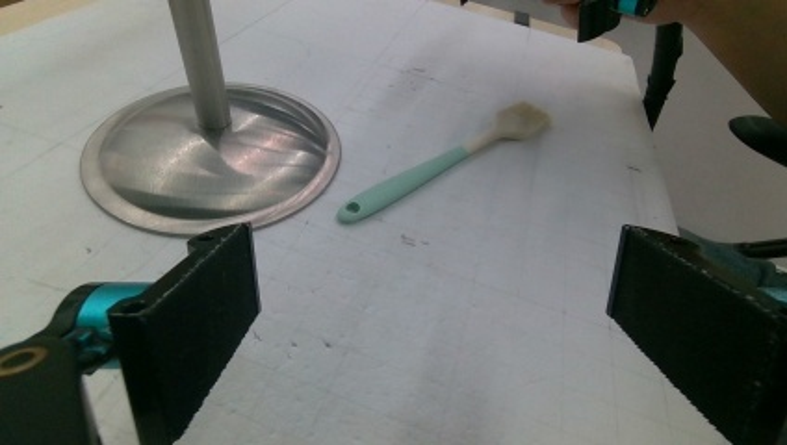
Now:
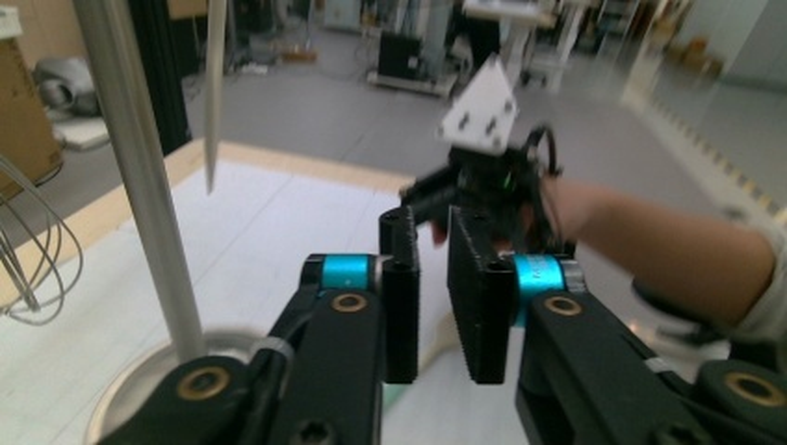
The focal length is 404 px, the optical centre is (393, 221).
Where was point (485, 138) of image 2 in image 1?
out of view
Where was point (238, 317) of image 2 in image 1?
[262, 81]
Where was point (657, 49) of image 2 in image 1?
out of view
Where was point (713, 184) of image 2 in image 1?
out of view
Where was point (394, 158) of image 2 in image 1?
hidden
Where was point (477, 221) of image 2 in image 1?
moved
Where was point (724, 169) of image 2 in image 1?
out of view
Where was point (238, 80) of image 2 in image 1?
out of view
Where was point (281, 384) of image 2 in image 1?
on the gripper
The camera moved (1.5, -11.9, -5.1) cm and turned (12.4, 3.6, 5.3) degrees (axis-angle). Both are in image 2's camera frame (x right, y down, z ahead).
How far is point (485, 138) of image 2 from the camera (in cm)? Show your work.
In image 1: out of view, so can't triangulate
Estimated depth ≈ 28.5 cm
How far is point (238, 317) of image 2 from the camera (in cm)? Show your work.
In image 1: (262, 81)
Lens distortion: small
With the camera's turn undone = (262, 81) rotated by (-12.4, -3.6, -5.3) degrees = (232, 185)
Parallax in y = 185 - 317 = -132 px
Pixels from centre = 185 - 221 = -36 px
Depth = (focal length × move down - pixels from centre × move ahead) / parallax = (404 × (-11.9) - (-36) × (-5.1)) / (-132) = (-4807.6 - 183.6) / (-132) = -4991.2 / (-132) = 37.8 cm
